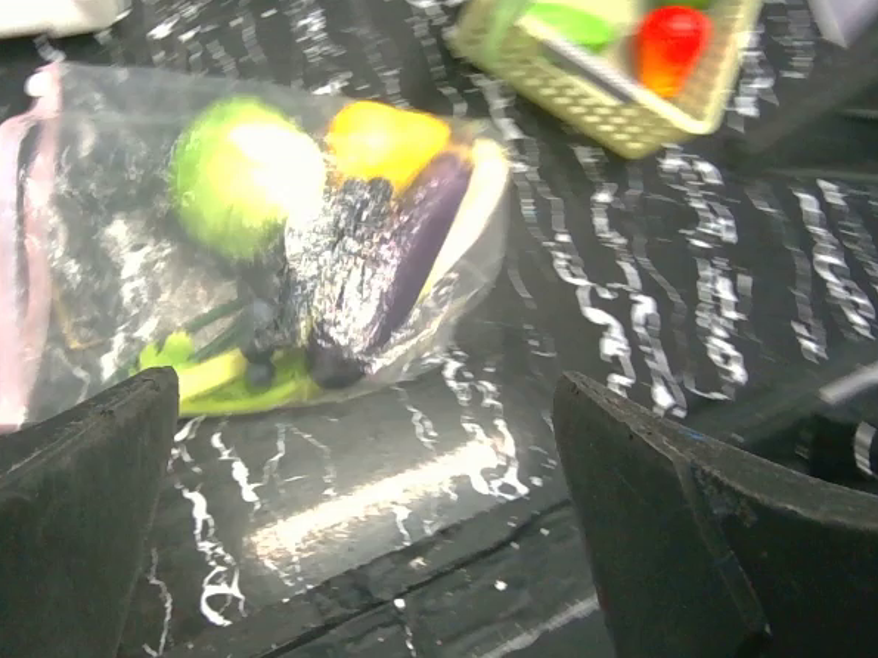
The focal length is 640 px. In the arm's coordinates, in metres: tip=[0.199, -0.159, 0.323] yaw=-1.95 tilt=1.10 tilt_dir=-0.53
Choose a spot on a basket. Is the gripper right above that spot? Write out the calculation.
Basket: pixel (580, 83)
Going straight down, the gripper lands at: (245, 421)
Gap right in the picture ~ 0.238 m
Gap up in the picture ~ 0.256 m
Picture right, in the arm's axes = (cos(yaw), sin(yaw)) = (cos(-1.95), sin(-1.95)) = (-0.370, -0.929)
Picture up, in the arm's axes = (-sin(yaw), cos(yaw)) = (0.929, -0.370)
Move = gap right * picture right + gap up * picture up = 0.238 * (-0.370, -0.929) + 0.256 * (0.929, -0.370) = (0.150, -0.316) m
New position = tip + move = (0.199, -0.159) + (0.150, -0.316) = (0.349, -0.475) m
Distance to move = sqrt(0.150**2 + (-0.316)**2) = 0.350 m
Lined up (within 0.02 m)? 0.350 >= 0.02, so no
